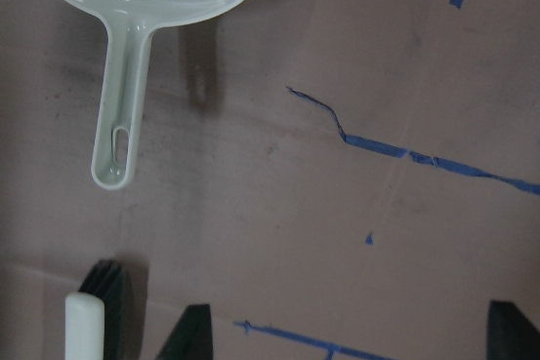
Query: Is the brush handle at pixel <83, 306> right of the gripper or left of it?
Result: Left.
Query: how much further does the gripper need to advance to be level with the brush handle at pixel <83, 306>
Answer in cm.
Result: 26.7 centimeters.
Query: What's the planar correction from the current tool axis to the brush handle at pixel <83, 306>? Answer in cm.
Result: Left: 23.7 centimeters, then down: 12.5 centimeters.
